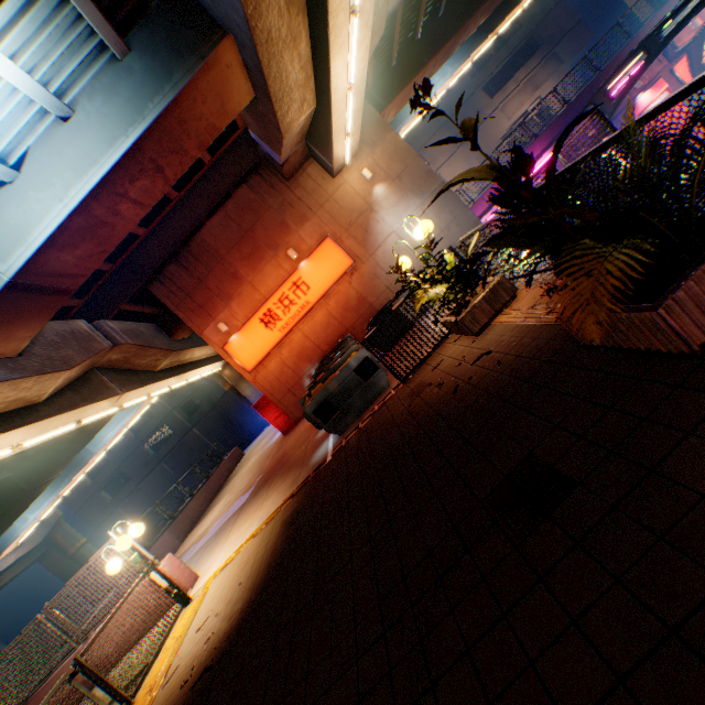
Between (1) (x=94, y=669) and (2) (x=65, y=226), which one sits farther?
(2) (x=65, y=226)

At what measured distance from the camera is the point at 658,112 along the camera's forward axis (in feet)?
8.49

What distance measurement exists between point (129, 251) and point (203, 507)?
44.2ft

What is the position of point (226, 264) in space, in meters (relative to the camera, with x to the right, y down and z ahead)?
(-5.48, -3.80, 15.30)

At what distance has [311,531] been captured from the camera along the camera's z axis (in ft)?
17.1

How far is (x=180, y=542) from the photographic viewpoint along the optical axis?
52.7 feet

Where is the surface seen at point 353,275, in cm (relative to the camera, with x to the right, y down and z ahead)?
(2, -338, 1555)

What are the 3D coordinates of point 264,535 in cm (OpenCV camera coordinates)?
(-171, 358, 688)

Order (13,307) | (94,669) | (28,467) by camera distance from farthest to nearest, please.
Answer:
(28,467) → (13,307) → (94,669)

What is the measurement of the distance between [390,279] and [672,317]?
1375 cm

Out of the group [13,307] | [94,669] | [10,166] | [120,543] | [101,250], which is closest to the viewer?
[94,669]

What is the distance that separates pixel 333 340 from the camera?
15.8 metres

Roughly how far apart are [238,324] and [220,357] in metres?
12.8

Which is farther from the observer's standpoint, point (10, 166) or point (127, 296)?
point (127, 296)

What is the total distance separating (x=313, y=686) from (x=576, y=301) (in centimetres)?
348

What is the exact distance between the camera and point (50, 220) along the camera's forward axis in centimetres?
765

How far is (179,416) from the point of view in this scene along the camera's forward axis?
40406mm

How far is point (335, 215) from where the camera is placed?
15.3 meters

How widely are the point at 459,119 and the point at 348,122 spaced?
115ft

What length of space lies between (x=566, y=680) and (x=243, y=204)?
654 inches

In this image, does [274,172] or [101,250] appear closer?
[101,250]

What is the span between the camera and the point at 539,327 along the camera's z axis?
437 centimetres

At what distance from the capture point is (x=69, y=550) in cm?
3006
